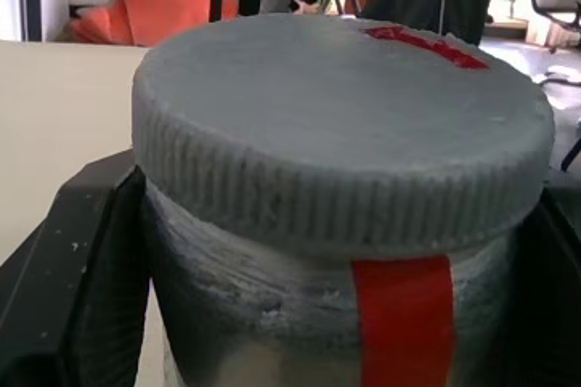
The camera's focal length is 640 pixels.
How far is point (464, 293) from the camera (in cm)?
6.6
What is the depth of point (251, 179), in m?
0.06
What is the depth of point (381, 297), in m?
0.06
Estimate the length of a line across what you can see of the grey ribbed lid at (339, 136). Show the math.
True span ≈ 4.6 cm
Edge pixels: (133, 112), (548, 161)
Span in the image = √((548 - 133)² + (161 - 112)²) = 418 px
